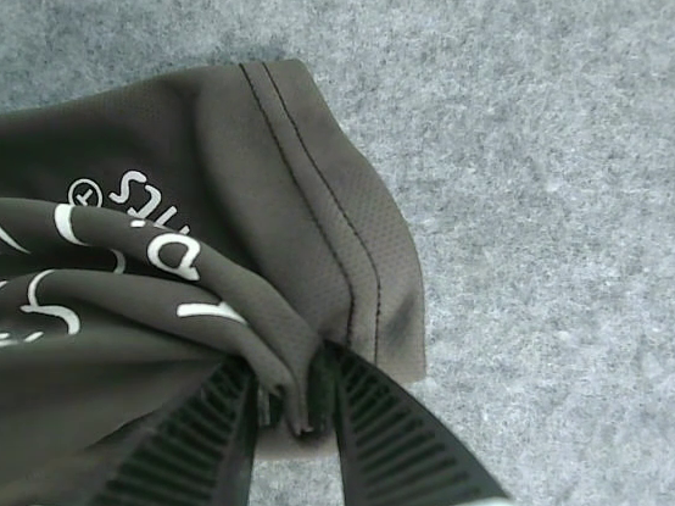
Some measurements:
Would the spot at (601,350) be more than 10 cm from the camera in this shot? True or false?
true
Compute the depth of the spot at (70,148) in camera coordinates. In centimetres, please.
Depth: 17.2 cm.
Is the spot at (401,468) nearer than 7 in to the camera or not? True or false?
true
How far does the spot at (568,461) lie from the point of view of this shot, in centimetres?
That's 18.3 cm.
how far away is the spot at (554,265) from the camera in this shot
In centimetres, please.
18.0 cm from the camera.
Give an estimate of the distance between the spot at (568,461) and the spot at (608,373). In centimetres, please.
About 3.3 cm, straight-line.
